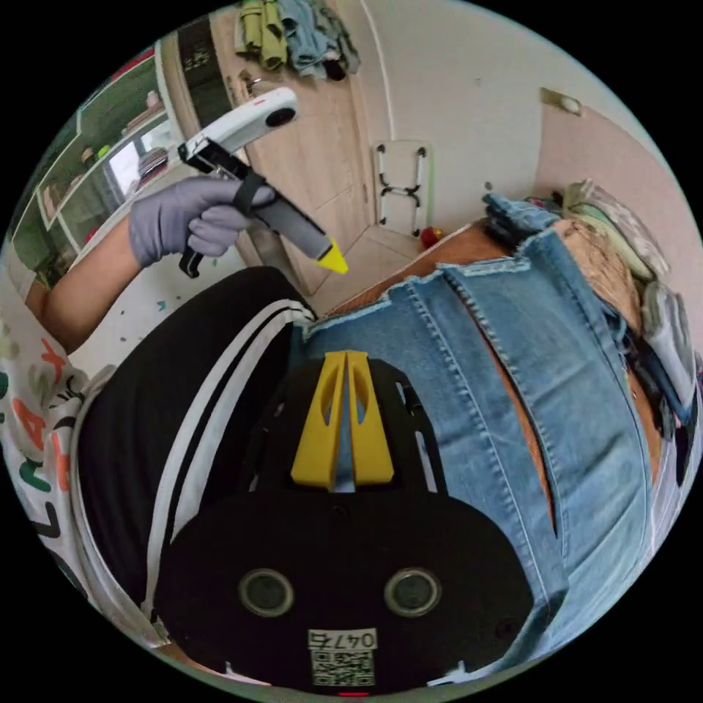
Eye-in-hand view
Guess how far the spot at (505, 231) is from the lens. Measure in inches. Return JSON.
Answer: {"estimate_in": 13.4}
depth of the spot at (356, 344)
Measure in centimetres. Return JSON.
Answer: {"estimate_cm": 31.8}
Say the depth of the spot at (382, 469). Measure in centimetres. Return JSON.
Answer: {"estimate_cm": 6.2}
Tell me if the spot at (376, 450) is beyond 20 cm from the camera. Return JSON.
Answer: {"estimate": false}
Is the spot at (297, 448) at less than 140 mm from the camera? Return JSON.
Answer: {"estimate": true}
